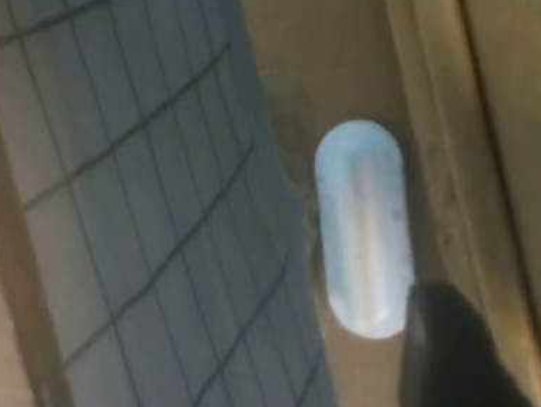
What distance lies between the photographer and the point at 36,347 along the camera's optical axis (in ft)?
0.66

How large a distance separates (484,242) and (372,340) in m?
0.03

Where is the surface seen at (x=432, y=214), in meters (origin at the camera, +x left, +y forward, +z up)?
(-0.028, 0.152, -0.002)

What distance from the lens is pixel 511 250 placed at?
14.7 centimetres

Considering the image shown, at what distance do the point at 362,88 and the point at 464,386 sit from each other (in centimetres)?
7.7

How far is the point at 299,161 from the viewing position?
162 mm

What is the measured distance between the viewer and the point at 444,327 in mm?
100

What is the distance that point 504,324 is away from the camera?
0.15 meters

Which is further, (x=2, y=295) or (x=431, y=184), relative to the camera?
(x=2, y=295)

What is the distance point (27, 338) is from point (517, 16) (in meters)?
0.13

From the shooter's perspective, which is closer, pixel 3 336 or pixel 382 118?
pixel 382 118

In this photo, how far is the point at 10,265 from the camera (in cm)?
19.8

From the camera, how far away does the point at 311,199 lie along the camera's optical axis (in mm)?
162

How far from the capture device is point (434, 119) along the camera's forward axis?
0.15 meters

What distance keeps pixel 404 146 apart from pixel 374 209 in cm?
1.2

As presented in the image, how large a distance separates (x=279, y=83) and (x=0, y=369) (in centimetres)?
9.9

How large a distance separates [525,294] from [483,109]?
0.104ft

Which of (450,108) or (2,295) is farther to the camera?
(2,295)

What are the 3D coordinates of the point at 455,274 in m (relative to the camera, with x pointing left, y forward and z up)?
(-0.032, 0.152, -0.012)

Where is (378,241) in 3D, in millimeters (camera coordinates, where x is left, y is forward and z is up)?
(-19, 156, -7)

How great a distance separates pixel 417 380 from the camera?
0.11 metres
